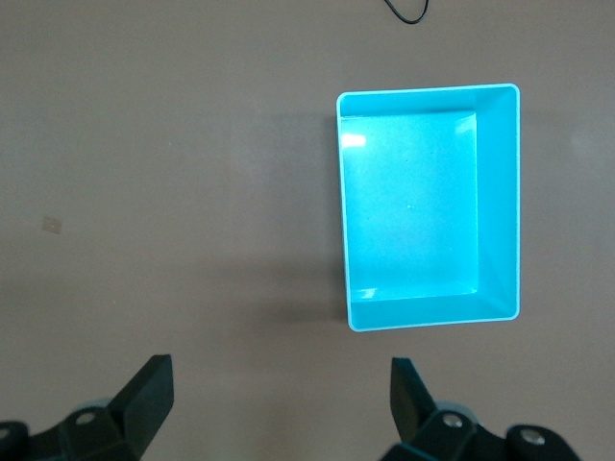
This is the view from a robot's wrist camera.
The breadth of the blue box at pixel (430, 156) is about 25 cm.
